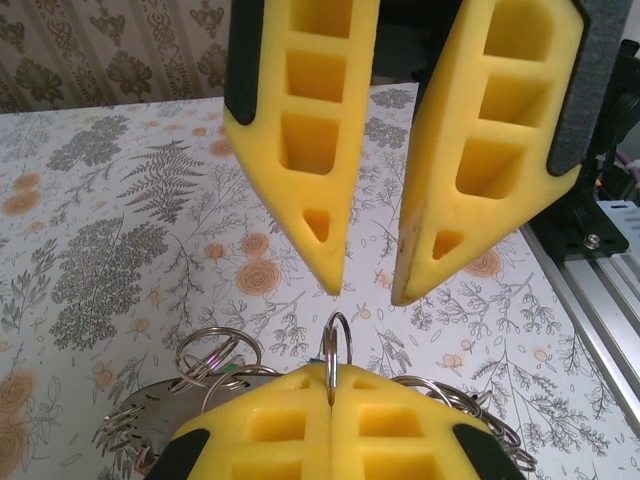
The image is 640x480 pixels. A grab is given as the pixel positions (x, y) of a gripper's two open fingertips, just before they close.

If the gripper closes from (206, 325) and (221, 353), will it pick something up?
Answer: Yes

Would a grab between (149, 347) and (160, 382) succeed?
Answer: No

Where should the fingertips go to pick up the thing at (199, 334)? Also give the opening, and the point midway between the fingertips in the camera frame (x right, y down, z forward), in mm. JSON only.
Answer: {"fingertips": [[193, 327], [205, 356]], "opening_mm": 29, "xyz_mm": [-98, 80, 307]}

